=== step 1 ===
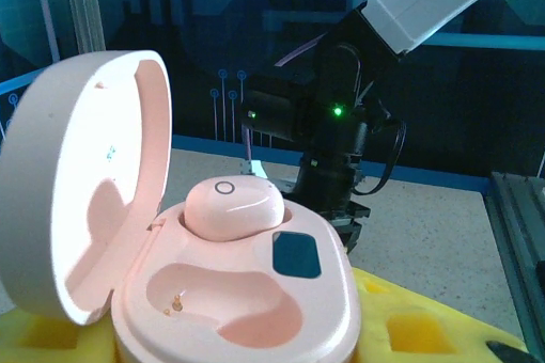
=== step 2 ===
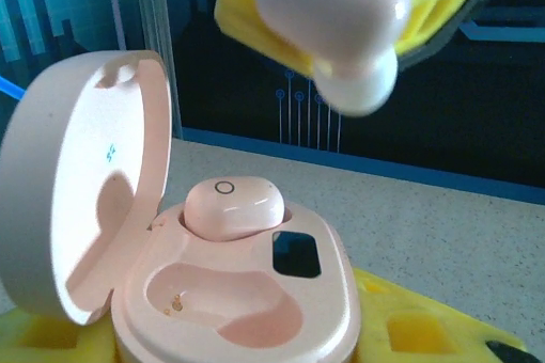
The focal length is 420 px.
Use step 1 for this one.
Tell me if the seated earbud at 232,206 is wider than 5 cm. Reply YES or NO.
NO.
